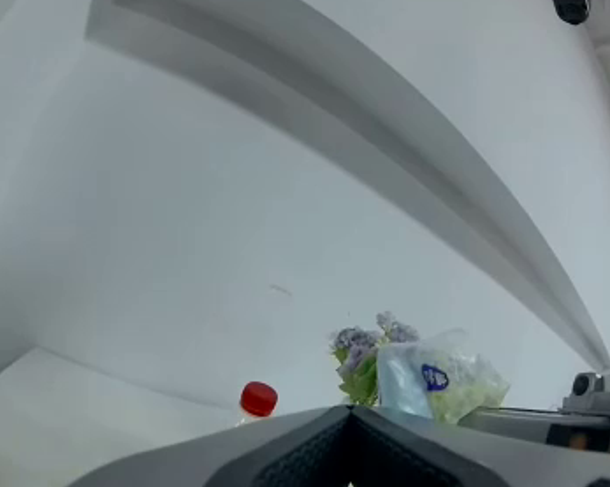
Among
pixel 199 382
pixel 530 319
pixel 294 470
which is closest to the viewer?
pixel 294 470

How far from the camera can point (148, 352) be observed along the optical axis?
462 millimetres

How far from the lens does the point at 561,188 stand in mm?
660

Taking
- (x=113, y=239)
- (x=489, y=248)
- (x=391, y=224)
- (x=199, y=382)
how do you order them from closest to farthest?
(x=113, y=239)
(x=199, y=382)
(x=391, y=224)
(x=489, y=248)

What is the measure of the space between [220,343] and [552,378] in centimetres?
191.6

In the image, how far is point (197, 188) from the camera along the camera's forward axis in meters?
0.494

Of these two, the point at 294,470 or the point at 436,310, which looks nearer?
the point at 294,470

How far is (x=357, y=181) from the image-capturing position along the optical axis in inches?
23.66

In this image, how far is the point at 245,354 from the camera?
0.522 meters

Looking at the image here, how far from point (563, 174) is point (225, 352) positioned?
3.810 feet

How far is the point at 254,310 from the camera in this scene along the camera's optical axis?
20.87 inches

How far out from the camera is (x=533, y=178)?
0.585m

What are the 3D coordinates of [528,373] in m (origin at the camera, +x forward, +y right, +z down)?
(0.946, 1.109, 0.638)

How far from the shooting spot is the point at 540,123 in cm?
59.8

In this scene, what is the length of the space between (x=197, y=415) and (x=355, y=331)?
373mm

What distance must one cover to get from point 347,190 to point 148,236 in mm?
412

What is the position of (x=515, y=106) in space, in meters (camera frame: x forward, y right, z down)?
(0.549, 0.544, -0.392)

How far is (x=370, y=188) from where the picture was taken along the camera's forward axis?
0.612 meters

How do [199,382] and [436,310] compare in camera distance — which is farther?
[436,310]

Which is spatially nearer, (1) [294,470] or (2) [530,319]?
(1) [294,470]

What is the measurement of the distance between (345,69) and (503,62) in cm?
46.3

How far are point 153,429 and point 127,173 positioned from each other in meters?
0.442

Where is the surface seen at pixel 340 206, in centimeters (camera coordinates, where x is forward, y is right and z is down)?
(58.8, 7.7, -8.3)
